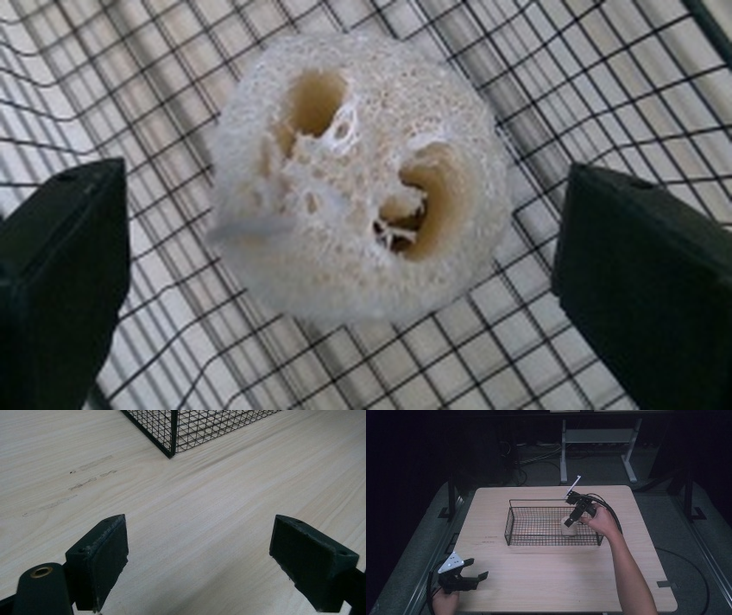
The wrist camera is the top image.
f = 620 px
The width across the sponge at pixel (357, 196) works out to 6 cm.
